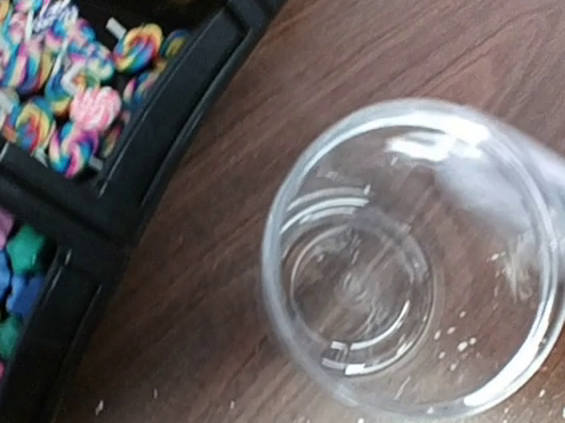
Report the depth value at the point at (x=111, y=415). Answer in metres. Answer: 0.175 m
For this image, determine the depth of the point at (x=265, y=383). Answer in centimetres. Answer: 18.5 cm
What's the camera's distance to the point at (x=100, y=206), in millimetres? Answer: 151 mm
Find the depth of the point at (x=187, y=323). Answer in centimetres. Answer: 18.9 cm
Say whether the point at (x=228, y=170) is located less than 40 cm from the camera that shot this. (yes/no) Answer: yes
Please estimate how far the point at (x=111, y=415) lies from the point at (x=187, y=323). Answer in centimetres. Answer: 5.5 cm
